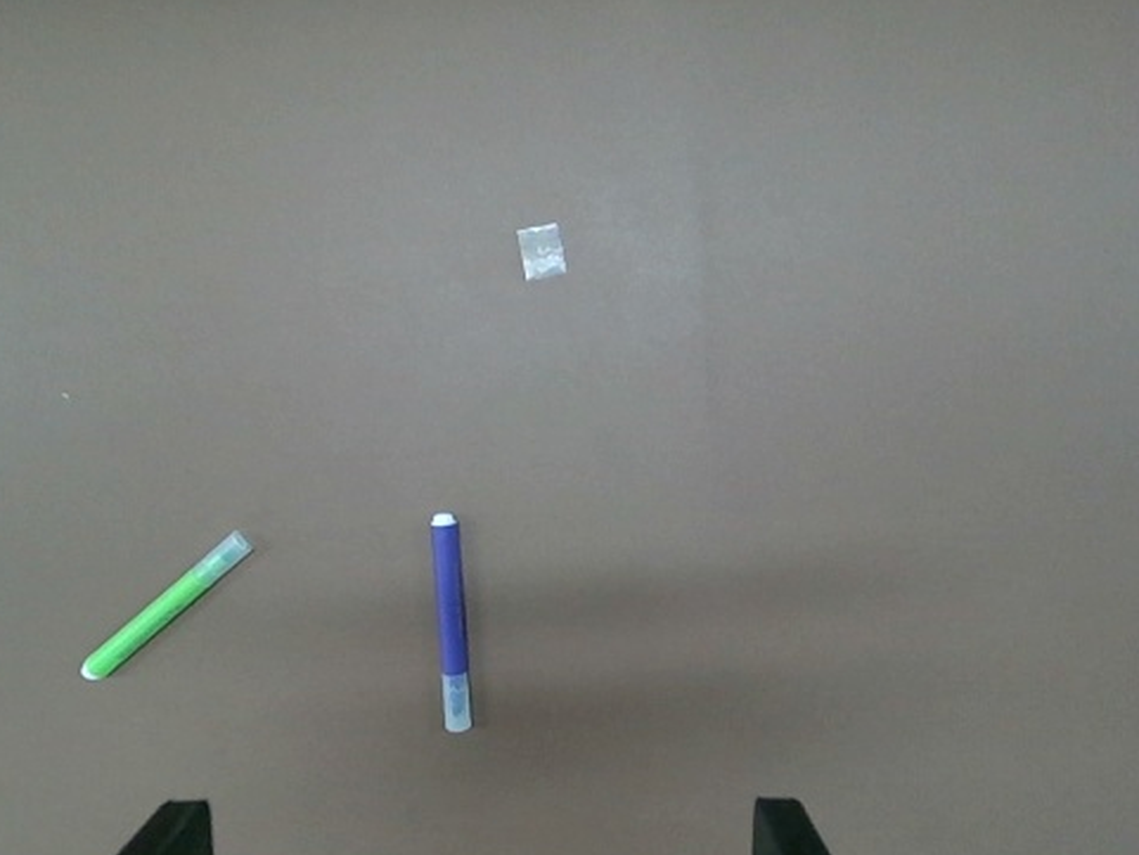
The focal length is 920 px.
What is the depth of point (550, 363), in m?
0.54
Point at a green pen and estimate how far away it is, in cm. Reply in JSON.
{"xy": [185, 593], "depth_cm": 56.1}
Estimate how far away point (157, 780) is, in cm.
57.6
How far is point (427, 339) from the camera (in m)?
0.54
